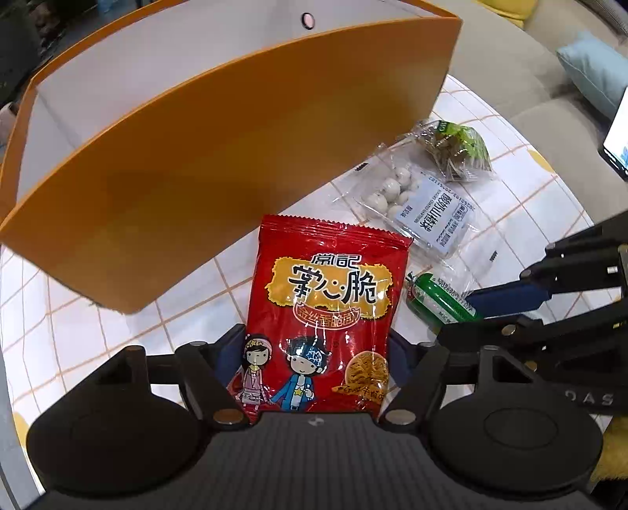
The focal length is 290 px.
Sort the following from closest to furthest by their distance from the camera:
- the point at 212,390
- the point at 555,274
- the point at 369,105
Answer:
the point at 212,390
the point at 555,274
the point at 369,105

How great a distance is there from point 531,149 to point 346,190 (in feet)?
0.769

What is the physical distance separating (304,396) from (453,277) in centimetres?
12.4

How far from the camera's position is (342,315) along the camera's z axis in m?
0.137

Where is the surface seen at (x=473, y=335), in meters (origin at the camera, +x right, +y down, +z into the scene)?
(0.078, 0.036, 0.127)

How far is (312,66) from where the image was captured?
11.1cm

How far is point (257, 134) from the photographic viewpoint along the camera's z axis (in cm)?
12.5

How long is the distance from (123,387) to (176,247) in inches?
3.84

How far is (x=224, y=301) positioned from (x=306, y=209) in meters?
0.082

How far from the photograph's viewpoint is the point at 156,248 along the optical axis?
136 millimetres

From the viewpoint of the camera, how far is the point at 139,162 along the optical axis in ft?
0.302

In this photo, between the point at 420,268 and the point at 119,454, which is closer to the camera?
the point at 119,454

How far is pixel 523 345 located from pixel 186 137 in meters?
0.158

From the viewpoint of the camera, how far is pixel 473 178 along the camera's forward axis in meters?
0.202

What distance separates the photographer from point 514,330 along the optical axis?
0.104 m

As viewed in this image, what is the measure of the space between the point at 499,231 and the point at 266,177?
178 mm

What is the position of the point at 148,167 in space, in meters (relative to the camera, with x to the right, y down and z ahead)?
(-0.066, -0.037, 0.097)

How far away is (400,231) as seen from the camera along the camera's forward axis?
17.4cm

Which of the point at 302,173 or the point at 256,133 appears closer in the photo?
the point at 256,133

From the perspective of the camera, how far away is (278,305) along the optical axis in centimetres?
14.1

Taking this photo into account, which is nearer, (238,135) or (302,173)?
(238,135)

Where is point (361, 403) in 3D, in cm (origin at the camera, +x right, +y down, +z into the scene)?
(2.1, 6.5, 12.5)

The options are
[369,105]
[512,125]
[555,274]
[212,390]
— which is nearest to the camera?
[212,390]
